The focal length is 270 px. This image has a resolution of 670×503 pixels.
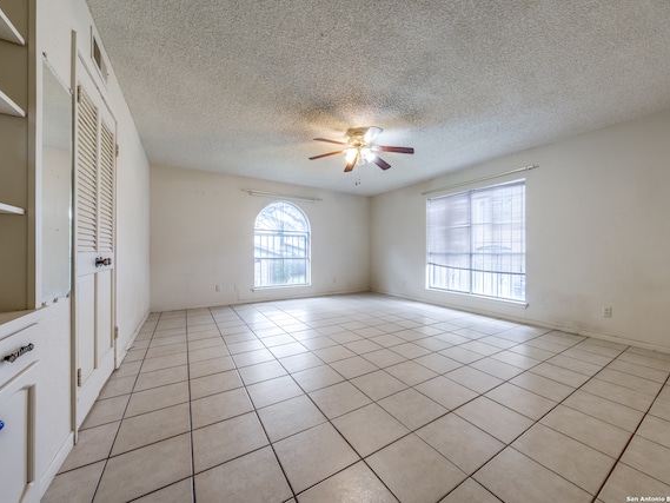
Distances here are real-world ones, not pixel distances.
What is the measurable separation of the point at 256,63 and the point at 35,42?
51.0 inches

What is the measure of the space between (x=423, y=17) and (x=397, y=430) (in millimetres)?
2591

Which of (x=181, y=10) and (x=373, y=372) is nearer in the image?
(x=181, y=10)

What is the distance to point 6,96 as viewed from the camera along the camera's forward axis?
1102 millimetres

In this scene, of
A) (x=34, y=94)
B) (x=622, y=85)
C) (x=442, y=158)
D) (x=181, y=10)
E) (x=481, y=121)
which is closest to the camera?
(x=34, y=94)

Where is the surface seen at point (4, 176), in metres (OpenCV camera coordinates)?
(-1.31, -0.30, 1.15)

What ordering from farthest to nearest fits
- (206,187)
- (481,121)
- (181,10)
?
(206,187), (481,121), (181,10)

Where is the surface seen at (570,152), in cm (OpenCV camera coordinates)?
(309, -129, 327)

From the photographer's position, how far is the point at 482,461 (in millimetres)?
1351

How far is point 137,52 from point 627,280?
5.26 m

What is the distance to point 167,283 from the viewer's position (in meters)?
4.82

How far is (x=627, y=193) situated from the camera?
9.30 feet

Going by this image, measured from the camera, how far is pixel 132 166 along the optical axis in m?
3.27

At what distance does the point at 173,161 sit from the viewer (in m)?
4.61

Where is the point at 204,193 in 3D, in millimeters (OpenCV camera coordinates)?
(-2387, -1067, 5087)

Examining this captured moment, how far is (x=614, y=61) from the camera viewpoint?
1.94 m

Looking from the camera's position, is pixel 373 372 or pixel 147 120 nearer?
pixel 373 372

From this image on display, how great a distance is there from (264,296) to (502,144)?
496 cm

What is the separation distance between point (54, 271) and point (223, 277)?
13.1 ft

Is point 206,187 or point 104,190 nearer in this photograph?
point 104,190

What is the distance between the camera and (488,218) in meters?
4.28

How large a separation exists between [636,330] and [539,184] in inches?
81.3

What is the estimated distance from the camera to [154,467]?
55.5 inches
